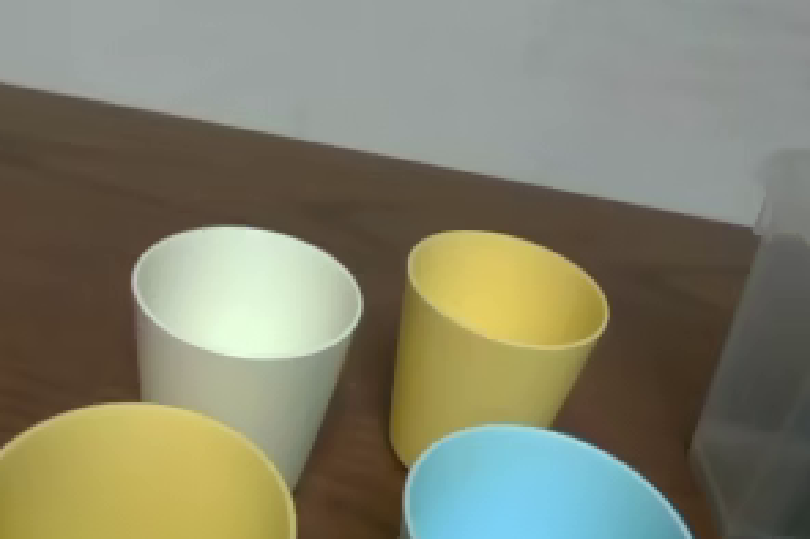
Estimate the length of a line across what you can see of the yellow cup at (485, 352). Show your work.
Actual size ≈ 6.7 cm
Edge pixels: (398, 341), (585, 366)
Apparent size = √((585 − 398)² + (366 − 341)²) = 189 px
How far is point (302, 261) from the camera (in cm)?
33.0
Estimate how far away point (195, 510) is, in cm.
24.6
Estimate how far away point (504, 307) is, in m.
0.358
